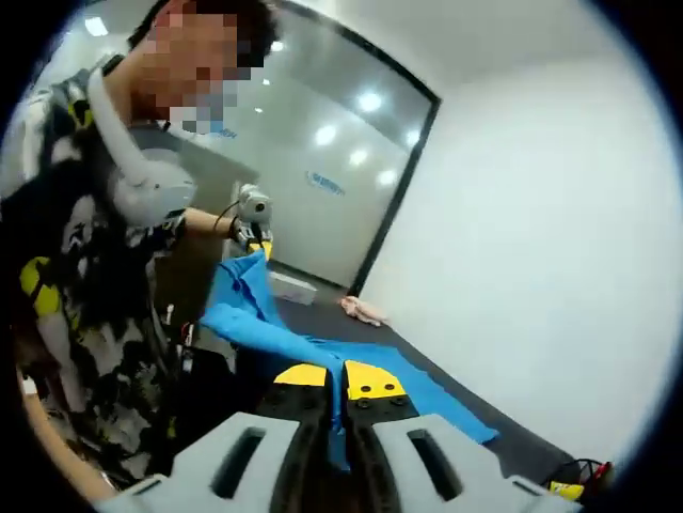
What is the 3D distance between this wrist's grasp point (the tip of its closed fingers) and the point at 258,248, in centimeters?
38.0

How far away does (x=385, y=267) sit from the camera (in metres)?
1.227

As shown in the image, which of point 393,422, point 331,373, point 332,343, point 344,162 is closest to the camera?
point 393,422

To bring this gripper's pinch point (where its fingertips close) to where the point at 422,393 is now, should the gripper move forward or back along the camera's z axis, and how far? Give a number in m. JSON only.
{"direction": "forward", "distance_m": 0.324}

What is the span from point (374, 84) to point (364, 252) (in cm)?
109.3

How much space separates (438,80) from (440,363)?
5.814 ft

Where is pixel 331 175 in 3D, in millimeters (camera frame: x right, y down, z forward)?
(-48, -429, 1159)

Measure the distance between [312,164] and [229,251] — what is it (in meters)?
0.619

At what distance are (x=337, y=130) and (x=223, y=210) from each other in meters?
0.738

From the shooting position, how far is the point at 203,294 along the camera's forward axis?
1.032 meters

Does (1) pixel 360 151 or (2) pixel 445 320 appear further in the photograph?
(1) pixel 360 151

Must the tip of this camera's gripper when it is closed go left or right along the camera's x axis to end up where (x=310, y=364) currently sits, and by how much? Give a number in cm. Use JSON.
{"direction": "left", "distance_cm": 2.6}

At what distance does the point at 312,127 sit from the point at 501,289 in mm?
1143

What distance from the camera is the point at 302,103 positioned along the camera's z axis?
1006mm

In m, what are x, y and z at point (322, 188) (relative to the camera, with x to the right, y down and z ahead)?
(-0.093, -0.355, 1.157)

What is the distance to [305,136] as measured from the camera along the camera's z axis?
3.467 ft

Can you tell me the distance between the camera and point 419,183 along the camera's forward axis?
1226mm

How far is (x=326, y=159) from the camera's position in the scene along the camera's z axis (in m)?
1.128

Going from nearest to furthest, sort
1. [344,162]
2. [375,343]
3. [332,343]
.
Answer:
[332,343], [375,343], [344,162]

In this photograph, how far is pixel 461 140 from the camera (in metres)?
1.011

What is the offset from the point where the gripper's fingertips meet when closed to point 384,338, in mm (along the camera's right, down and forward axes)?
(162, 268, 704)

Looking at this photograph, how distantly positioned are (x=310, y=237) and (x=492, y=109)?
4.218 feet

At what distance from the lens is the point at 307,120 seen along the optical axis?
104.0 centimetres

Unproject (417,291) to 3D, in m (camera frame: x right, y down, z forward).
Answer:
(0.347, 0.159, 0.963)

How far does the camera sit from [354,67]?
3.456ft

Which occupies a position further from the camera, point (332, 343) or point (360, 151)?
point (360, 151)

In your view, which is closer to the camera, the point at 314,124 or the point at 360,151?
the point at 314,124
